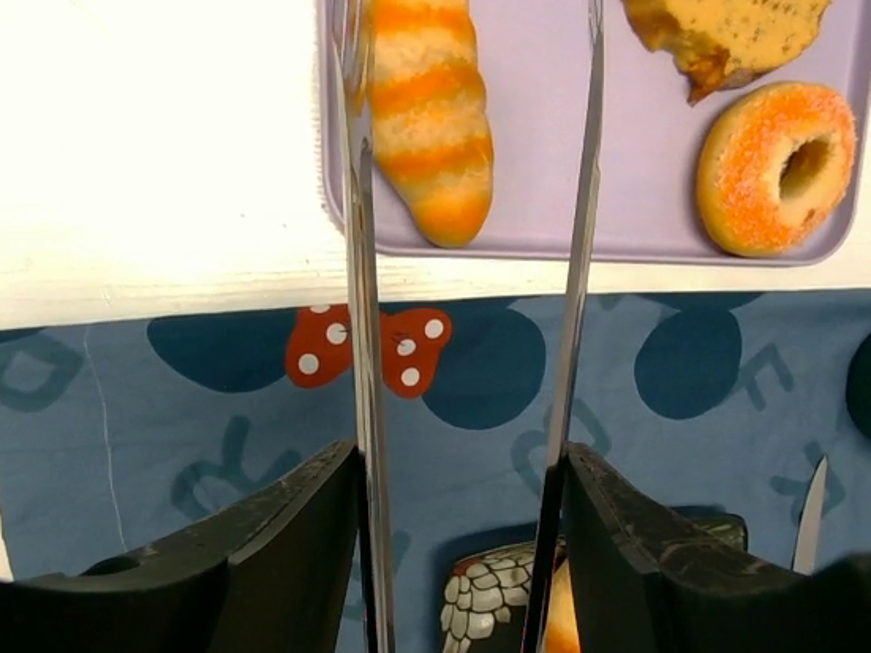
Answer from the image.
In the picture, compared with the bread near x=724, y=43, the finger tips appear lower.
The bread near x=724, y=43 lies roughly 27.5 cm from the fingertips.
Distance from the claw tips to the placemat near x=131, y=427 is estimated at 20.8 cm.
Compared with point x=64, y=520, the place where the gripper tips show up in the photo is higher.
